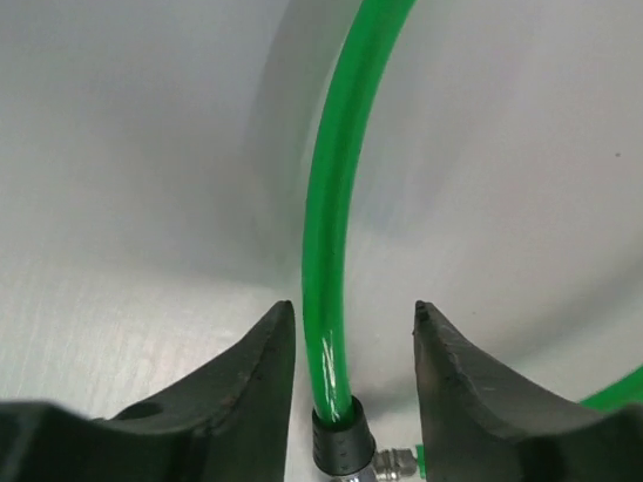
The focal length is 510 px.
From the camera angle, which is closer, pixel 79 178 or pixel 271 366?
pixel 271 366

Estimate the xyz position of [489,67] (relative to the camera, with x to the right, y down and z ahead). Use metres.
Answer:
(0.053, -0.054, 0.155)

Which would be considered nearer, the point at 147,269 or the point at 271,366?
the point at 271,366

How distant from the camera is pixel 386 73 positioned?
0.147m

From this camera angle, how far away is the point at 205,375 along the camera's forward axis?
0.301ft

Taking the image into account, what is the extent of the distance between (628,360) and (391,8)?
0.633ft

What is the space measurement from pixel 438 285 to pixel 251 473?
0.112 metres

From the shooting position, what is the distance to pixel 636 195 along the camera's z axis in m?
0.188

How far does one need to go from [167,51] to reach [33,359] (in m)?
0.095

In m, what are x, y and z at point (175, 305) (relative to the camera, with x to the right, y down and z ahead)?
(-0.044, 0.019, 0.155)

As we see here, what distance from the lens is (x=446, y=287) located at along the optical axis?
17.9cm

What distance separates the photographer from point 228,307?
160 millimetres

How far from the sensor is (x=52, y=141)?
132 millimetres

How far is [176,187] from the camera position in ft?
0.470

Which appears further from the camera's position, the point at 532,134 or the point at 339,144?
the point at 532,134

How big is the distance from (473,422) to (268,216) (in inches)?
3.96

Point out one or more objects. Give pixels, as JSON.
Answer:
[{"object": "green cable", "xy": [332, 203]}]

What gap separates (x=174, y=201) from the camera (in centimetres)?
14.4
